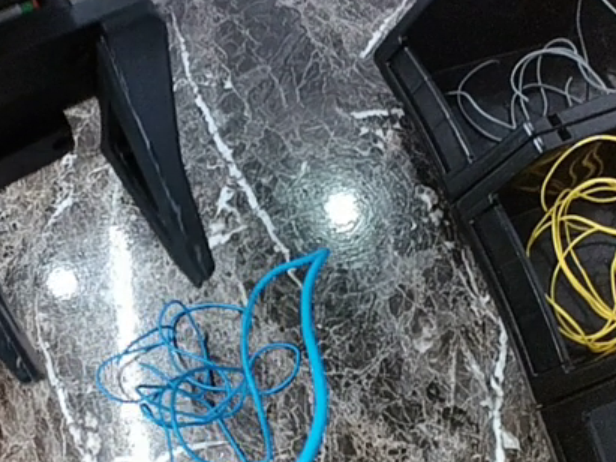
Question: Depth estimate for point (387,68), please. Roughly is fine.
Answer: 32 centimetres or so.

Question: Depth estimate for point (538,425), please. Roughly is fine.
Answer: 26 centimetres or so.

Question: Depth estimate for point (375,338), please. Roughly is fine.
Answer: 29 centimetres or so.

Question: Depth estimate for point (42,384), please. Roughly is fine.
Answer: 29 centimetres or so.

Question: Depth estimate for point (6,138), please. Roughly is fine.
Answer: 15 centimetres or so.

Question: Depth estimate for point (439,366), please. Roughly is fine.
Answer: 28 centimetres or so.

